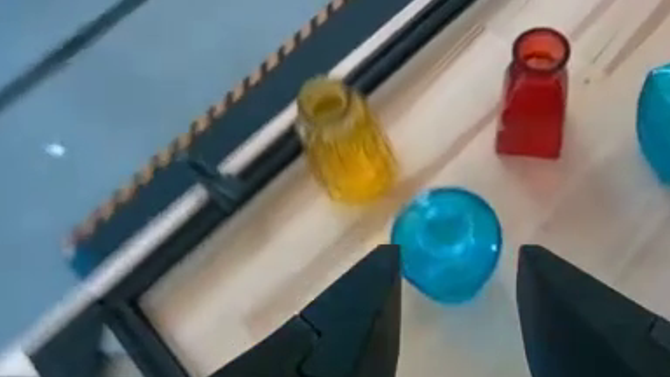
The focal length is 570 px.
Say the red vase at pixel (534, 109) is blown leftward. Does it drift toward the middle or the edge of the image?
the middle
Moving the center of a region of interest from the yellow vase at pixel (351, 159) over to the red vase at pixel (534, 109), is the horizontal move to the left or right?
right
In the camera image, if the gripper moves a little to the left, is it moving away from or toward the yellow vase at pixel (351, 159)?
toward
